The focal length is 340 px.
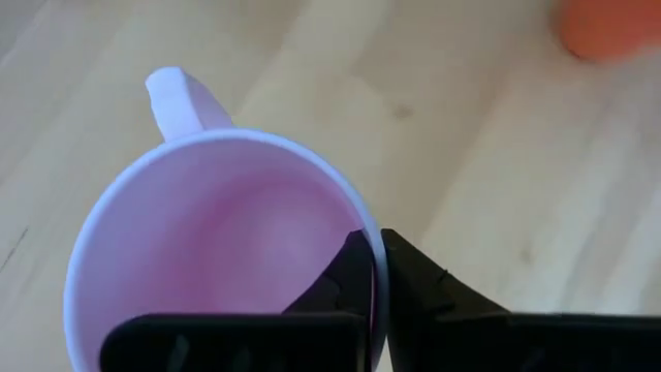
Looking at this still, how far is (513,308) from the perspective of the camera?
21.7 cm

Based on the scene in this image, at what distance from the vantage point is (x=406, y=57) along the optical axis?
0.23m

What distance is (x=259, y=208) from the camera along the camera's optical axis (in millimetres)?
141

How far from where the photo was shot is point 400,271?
74 mm

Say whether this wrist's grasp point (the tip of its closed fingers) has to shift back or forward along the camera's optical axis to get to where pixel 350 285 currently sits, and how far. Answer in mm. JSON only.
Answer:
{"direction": "back", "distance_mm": 41}

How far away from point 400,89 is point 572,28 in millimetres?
125

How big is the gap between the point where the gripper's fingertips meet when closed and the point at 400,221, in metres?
0.11

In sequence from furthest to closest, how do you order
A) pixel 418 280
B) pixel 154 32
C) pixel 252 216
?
pixel 154 32, pixel 252 216, pixel 418 280

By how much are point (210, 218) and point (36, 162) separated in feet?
0.51

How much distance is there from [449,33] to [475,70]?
32mm

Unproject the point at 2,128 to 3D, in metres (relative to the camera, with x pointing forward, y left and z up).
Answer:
(0.206, 0.205, 0.038)

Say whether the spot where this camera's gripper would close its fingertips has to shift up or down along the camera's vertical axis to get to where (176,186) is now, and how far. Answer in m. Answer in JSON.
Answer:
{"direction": "up", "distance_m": 0.020}

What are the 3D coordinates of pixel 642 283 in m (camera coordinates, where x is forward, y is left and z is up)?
(0.225, -0.210, -0.064)

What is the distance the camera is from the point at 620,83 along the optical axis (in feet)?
0.78

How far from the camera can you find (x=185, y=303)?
124 millimetres

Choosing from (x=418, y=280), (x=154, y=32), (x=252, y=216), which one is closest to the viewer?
(x=418, y=280)

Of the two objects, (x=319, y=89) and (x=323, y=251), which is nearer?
(x=323, y=251)

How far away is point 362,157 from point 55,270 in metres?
0.20

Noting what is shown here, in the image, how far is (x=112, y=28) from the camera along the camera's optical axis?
216 mm

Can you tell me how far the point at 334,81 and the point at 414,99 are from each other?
0.183ft

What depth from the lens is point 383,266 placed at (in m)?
0.08

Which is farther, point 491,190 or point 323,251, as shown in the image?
point 491,190

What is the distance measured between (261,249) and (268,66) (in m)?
0.13

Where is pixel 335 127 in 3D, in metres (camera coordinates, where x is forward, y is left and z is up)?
(0.220, -0.001, 0.041)

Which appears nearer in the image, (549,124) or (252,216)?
(252,216)

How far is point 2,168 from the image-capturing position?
0.20 meters

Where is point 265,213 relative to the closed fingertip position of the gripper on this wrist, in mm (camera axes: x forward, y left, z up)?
(32, 39, 9)
